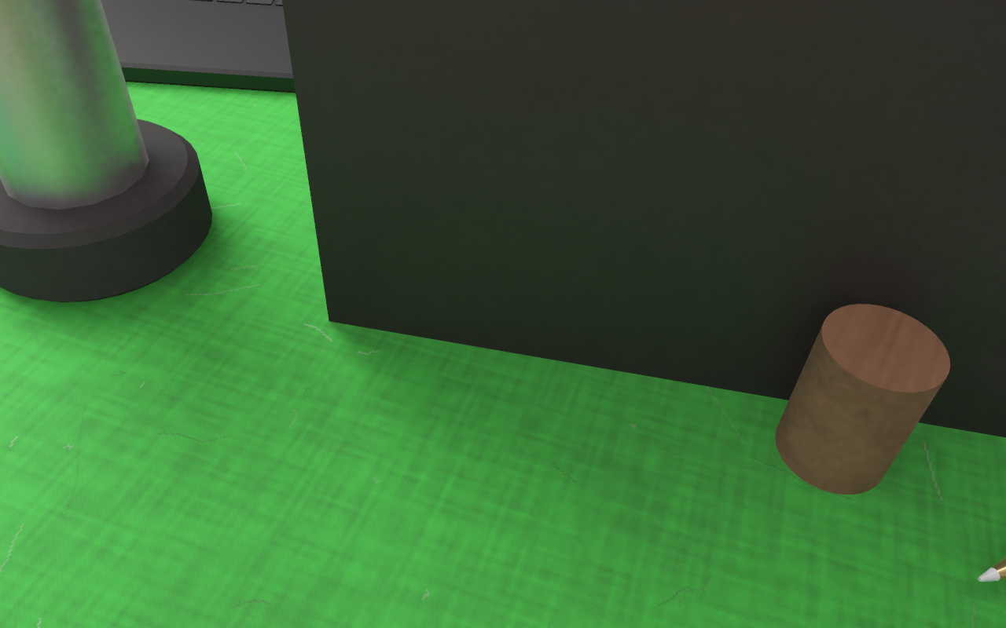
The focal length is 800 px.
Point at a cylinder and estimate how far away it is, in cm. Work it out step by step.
Pixel: (860, 397)
Edge pixels: (803, 479), (906, 315)
Size in the image = √((906 − 803)² + (479 − 315)²) = 194 px
Physical size ≈ 6.5 cm
Distance from the camera = focal length × physical size ÷ size in the image = 800 × 6.5 ÷ 194 = 26.8 cm
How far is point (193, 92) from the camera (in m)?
0.454
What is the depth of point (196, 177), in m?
0.341
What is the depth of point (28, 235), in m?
0.303
